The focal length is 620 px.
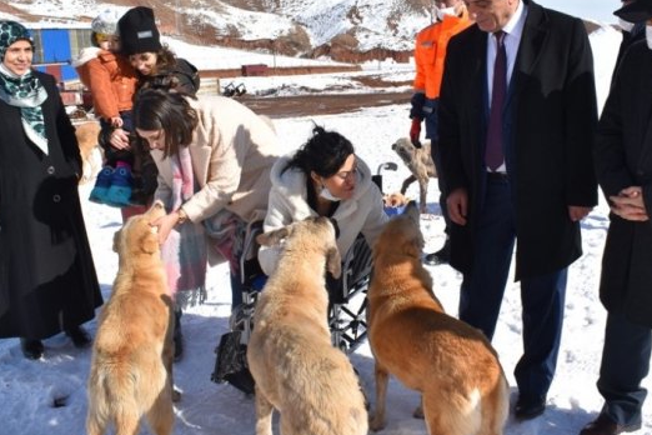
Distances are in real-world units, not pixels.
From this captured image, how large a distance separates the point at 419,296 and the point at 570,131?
123cm

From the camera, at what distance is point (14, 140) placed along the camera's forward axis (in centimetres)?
449

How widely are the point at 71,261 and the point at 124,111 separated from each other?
122 cm

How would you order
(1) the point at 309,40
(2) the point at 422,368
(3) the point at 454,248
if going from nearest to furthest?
1. (2) the point at 422,368
2. (3) the point at 454,248
3. (1) the point at 309,40

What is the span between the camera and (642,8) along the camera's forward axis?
8.46ft

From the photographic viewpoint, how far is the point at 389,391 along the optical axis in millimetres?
4180

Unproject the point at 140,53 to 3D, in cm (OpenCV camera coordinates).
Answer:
(-131, -116, 441)

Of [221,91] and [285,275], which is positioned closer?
[285,275]

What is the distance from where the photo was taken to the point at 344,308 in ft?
13.8

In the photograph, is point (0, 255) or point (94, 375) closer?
point (94, 375)

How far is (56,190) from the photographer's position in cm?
471

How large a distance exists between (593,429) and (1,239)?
417 cm

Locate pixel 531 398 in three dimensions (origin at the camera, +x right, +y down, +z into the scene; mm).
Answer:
(1238, 1086, 3698)

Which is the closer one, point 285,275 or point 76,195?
point 285,275

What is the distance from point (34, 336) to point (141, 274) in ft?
4.88

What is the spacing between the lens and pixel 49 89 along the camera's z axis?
4.70 m

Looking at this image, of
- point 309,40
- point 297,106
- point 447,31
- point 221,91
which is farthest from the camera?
point 309,40

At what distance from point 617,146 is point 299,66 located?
37.9m

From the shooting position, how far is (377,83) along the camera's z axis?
3054 cm

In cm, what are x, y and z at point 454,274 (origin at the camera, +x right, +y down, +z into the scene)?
(127, 56, 609)

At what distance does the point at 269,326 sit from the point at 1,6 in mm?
62026

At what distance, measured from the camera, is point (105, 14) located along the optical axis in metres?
4.84

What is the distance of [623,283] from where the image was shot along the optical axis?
121 inches
